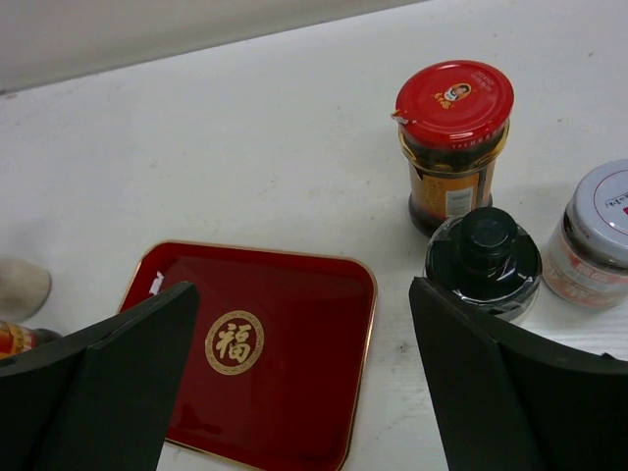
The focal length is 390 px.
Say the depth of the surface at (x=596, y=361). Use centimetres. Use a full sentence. The surface at (x=596, y=361) sits 6.8 centimetres from the camera.
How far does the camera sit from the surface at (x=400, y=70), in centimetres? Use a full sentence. Relative to the camera, the surface at (x=400, y=70) sits at a depth of 43.3 centimetres.
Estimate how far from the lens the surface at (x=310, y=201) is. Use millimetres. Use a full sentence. The distance between the lens and the surface at (x=310, y=201) is 383 millimetres.
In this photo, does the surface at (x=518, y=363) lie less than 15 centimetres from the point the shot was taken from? yes
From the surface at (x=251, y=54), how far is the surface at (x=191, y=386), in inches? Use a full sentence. As the crow flies, the surface at (x=251, y=54) to the surface at (x=191, y=386) is 16.8 inches.
